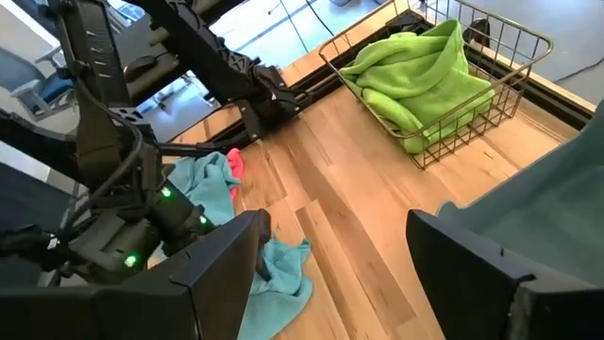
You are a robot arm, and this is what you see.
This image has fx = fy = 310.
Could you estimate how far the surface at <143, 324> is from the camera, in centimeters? around 4.3 cm
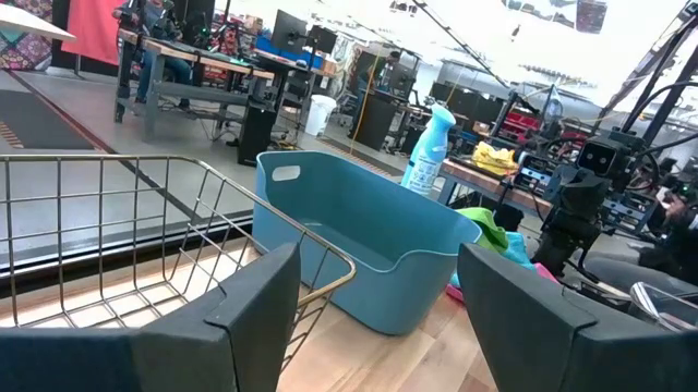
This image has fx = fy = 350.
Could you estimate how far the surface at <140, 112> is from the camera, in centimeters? around 334.0 cm
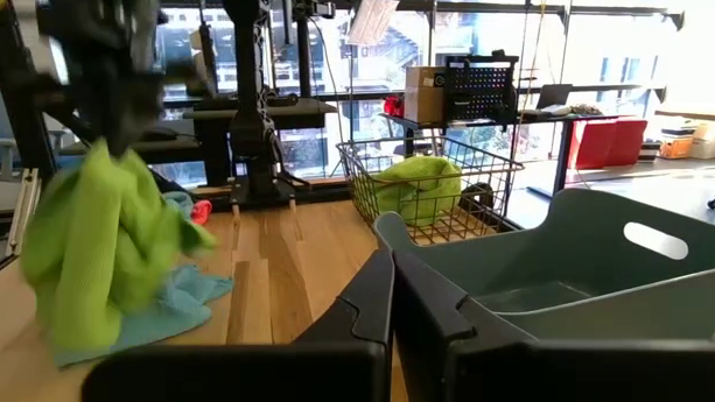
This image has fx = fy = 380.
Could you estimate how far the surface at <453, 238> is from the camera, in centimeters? around 59.2 cm
